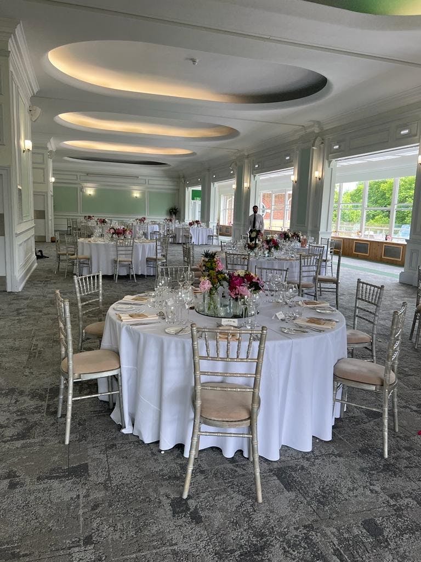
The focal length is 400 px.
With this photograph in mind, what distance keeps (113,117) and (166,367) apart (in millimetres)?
10825

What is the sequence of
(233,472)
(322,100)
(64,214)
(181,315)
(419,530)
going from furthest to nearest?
(64,214), (322,100), (181,315), (233,472), (419,530)

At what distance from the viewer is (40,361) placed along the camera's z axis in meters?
4.09

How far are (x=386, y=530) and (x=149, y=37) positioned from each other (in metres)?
6.31

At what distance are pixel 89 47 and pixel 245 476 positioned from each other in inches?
293

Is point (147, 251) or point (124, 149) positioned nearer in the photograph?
point (147, 251)

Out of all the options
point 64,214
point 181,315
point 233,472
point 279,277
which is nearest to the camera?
point 233,472

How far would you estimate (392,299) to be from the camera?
7578 mm

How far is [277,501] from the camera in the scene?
2.20 meters

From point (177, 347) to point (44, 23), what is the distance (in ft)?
17.7

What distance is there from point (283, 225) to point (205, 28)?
1582 cm

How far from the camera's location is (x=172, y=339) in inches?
99.5

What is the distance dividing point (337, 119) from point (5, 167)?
7.73 metres

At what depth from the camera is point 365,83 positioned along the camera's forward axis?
7.46m

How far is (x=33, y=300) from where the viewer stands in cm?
664

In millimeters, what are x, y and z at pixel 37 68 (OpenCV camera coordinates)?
(-3124, -3837, 7191)

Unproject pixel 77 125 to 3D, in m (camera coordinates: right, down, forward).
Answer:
(-4.12, -4.82, 12.35)

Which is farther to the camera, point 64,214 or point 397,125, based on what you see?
point 64,214

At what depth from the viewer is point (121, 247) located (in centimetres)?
874

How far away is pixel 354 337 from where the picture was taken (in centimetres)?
356

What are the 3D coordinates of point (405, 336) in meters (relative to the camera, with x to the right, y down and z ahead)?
(2.62, 0.74, 5.35)

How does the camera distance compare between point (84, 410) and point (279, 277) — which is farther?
point (279, 277)

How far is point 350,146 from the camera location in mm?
9953
